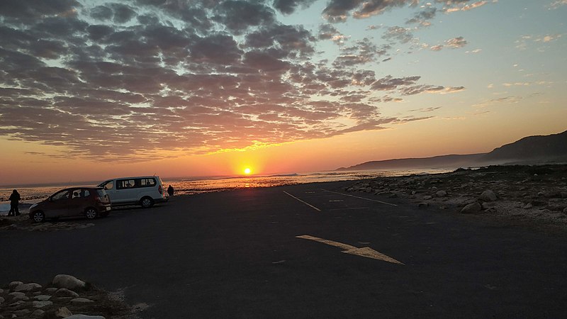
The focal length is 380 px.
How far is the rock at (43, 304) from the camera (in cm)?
560.2
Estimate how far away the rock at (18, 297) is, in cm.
599.4
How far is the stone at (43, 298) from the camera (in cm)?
592.8
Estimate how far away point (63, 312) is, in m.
5.094
